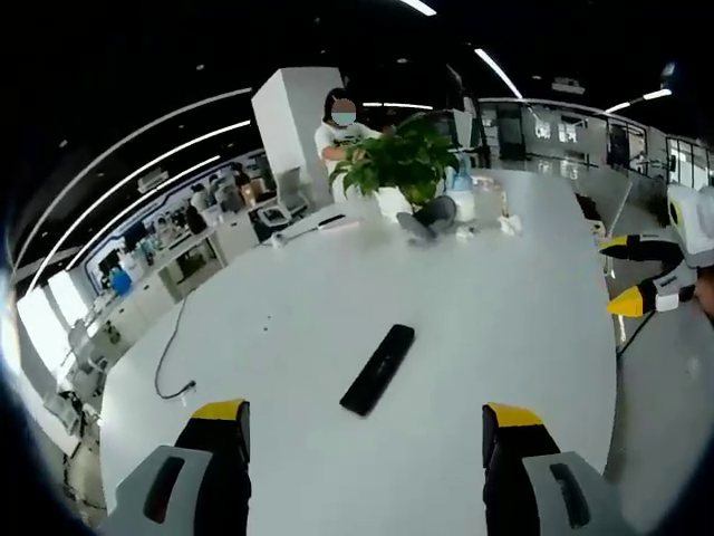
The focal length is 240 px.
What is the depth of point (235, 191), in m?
2.65
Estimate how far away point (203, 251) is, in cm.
384.0
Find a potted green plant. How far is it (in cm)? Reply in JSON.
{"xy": [402, 162], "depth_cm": 54.0}
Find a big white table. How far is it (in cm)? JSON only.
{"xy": [502, 324], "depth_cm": 31.5}
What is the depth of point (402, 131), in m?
0.55
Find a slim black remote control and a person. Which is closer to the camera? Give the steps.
Slim black remote control: at (377, 369), depth ≈ 30.2 cm
Person: at (340, 123), depth ≈ 117.4 cm
Compare the depths: 30.2 < 117.4
Closer to the camera: slim black remote control
